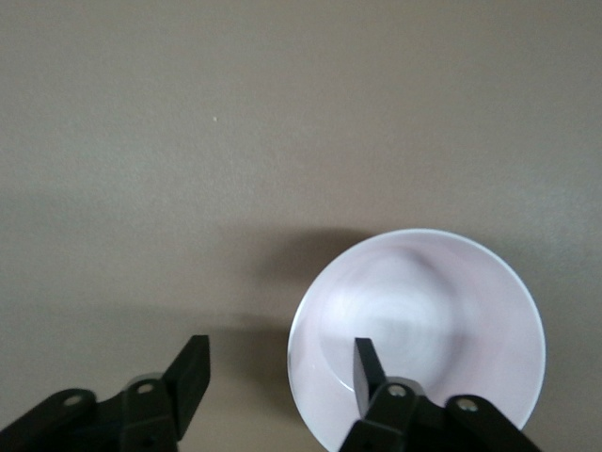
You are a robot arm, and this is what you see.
[INFO] fingertip-to-pink bowl @ (422, 319) displacement: right 79 mm / up 6 mm / forward 48 mm
